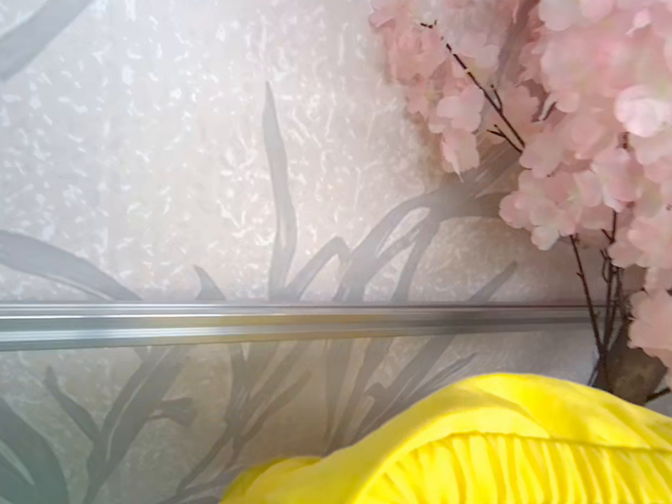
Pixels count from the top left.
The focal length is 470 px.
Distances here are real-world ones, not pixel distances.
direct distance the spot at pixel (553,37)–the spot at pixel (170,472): 53.3 centimetres.
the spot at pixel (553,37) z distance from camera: 33.4 centimetres.
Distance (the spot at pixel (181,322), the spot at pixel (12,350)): 14.2 centimetres.
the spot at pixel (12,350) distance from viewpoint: 40.3 centimetres.
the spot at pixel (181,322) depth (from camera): 43.9 centimetres.
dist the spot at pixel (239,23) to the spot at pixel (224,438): 40.4 centimetres.
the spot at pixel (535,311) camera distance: 66.1 centimetres.
